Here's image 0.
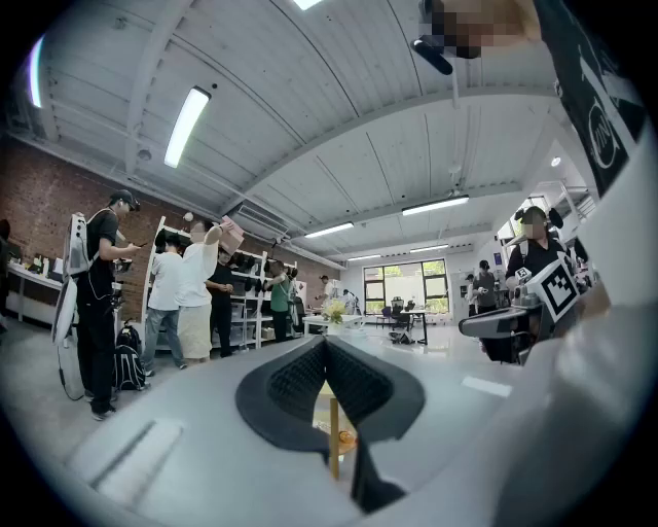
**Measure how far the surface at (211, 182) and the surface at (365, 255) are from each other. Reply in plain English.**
My estimate is 5.10 meters.

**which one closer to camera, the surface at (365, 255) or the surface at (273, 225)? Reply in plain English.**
The surface at (273, 225) is nearer.

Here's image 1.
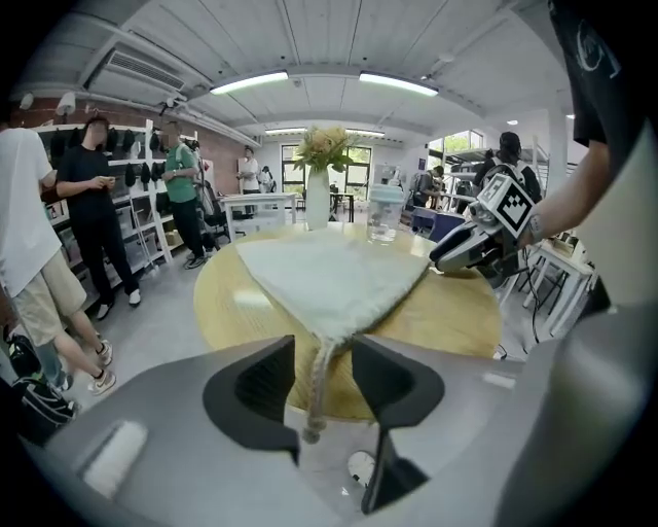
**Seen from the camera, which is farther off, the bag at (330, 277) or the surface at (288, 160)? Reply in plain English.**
The surface at (288, 160).

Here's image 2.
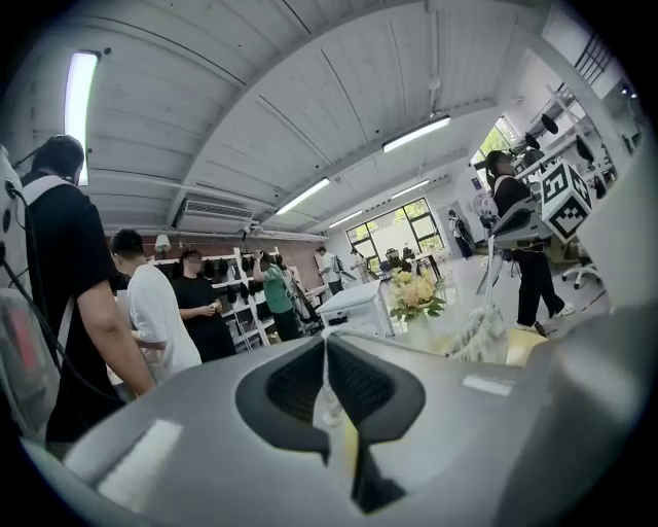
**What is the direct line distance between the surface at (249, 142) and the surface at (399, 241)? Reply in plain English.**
I'd say 5.26 meters.

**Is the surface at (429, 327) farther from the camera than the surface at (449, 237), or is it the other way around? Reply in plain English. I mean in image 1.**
The surface at (449, 237).

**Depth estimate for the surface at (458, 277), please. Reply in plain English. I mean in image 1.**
0.24 meters from the camera.

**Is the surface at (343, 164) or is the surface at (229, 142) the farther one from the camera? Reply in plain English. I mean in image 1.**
That's the surface at (229, 142).

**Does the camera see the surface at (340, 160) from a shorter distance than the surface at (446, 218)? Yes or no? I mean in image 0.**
Yes

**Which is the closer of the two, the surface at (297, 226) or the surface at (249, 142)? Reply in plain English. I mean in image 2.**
Should be the surface at (249, 142).

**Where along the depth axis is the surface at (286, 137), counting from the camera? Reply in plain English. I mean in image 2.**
I'd say 1.71 meters.

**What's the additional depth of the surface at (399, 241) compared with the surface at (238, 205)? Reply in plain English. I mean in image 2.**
That's about 2.62 meters.

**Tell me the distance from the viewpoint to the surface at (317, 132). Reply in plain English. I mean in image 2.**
I'd say 1.79 meters.

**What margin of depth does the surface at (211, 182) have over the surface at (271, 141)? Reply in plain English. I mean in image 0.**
About 0.60 meters further away.

